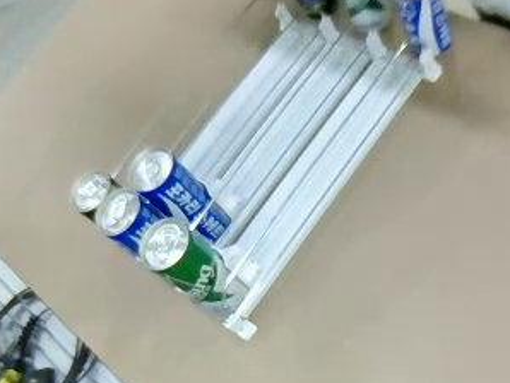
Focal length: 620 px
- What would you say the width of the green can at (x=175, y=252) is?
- 1.9 inches
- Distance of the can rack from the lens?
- 28.3 inches
